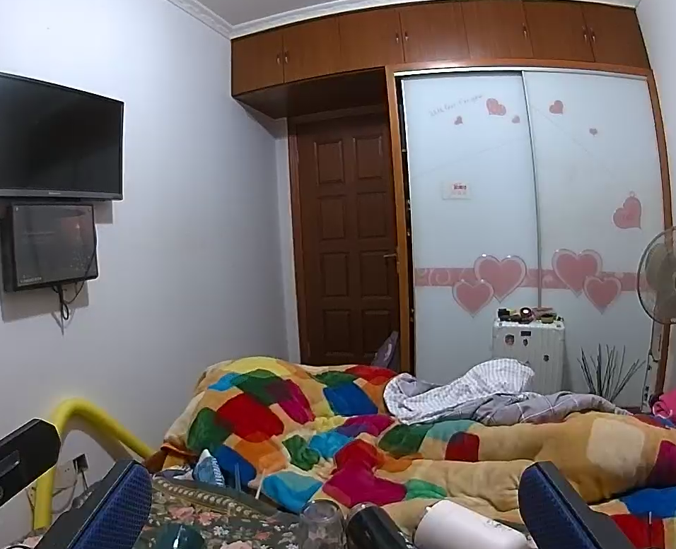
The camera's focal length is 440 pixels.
**Question:** Roughly how far is the spot at pixel x=596, y=398 from the spot at pixel x=640, y=250 in the actual scene? Measure in meters. Just the number.
**Answer:** 1.49

**Question:** For this image, is the spot at pixel x=354, y=309 less than 4.3 m away from the camera? (yes/no)
**Answer:** Yes.

**Question:** Camera-wise, the spot at pixel x=426, y=27 or the spot at pixel x=585, y=453, which is closer?
**Answer:** spot at pixel x=585, y=453

